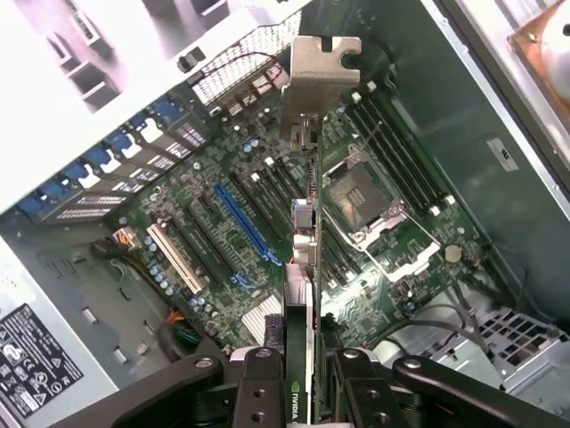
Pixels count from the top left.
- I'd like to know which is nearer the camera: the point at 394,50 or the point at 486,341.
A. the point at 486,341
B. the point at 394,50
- B
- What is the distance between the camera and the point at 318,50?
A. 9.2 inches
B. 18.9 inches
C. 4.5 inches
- C
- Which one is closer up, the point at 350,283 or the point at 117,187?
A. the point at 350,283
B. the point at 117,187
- B
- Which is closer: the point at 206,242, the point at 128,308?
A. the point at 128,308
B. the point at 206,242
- A
